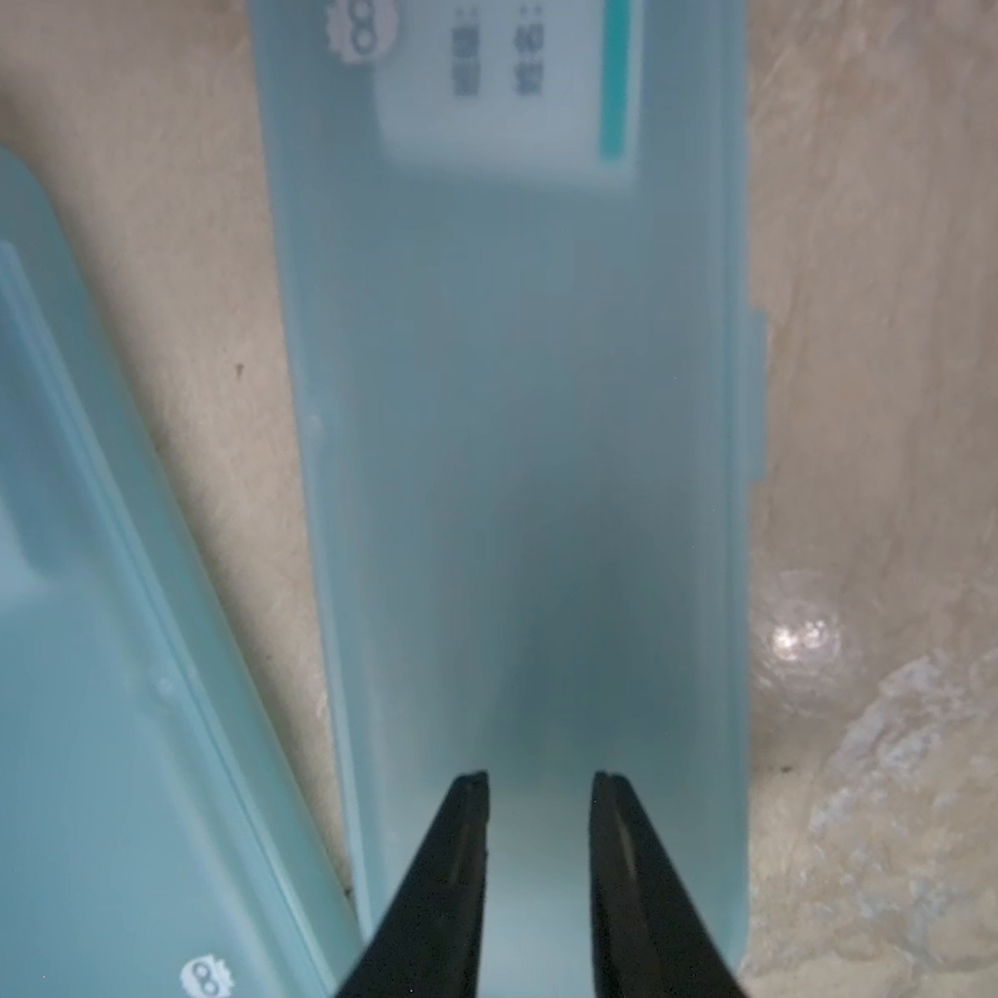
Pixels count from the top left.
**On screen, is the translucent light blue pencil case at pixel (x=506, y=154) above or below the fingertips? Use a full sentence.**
The translucent light blue pencil case at pixel (x=506, y=154) appears above the fingertips in the photo.

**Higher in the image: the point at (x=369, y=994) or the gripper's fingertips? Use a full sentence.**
The gripper's fingertips are higher in the image.

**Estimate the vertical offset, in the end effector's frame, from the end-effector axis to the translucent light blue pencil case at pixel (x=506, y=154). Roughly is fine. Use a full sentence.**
The gripper's vertical error to the translucent light blue pencil case at pixel (x=506, y=154), expressed in its own frame, is 4 inches up.

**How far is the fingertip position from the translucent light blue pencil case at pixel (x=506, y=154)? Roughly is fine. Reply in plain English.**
Straight-line range from the fingertips to the translucent light blue pencil case at pixel (x=506, y=154): 4 inches.

